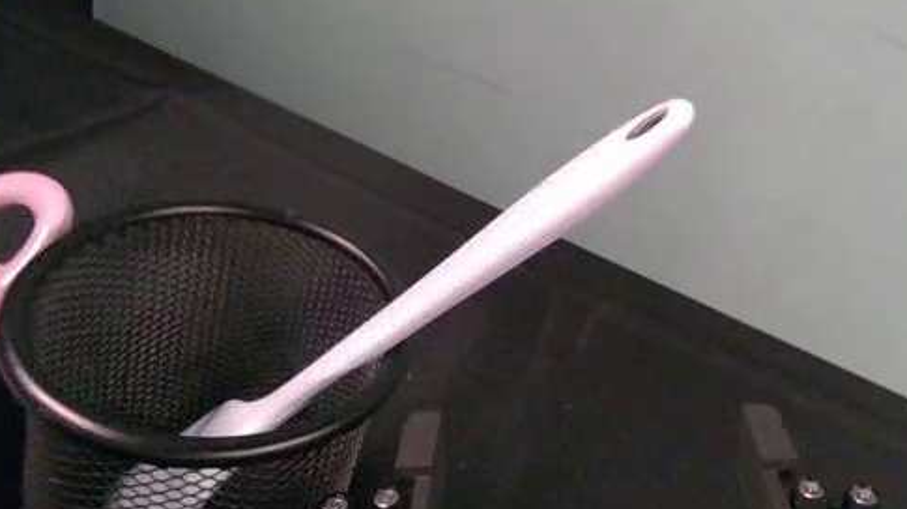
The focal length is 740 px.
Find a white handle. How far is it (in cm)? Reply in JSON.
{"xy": [627, 150], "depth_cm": 16.3}
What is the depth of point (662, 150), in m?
0.163
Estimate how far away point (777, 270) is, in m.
0.758
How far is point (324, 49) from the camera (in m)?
0.818
